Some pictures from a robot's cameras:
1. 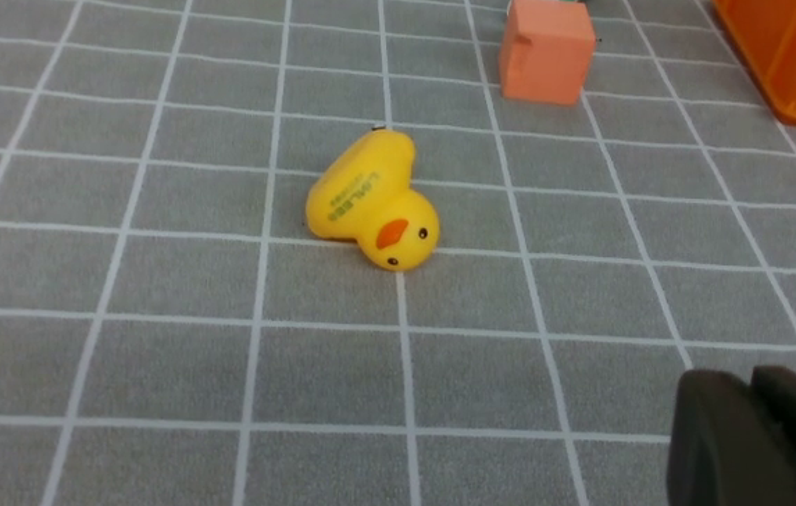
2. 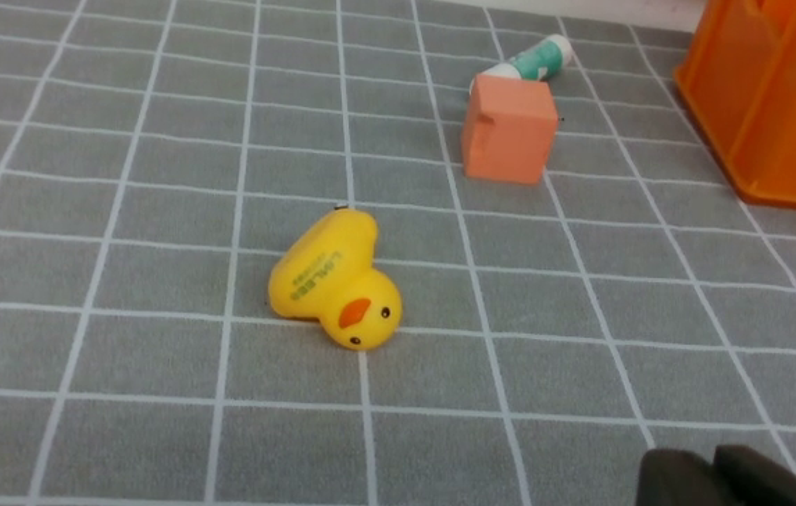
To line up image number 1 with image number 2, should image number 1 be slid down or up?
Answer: Down
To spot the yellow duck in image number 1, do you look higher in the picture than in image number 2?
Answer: Yes
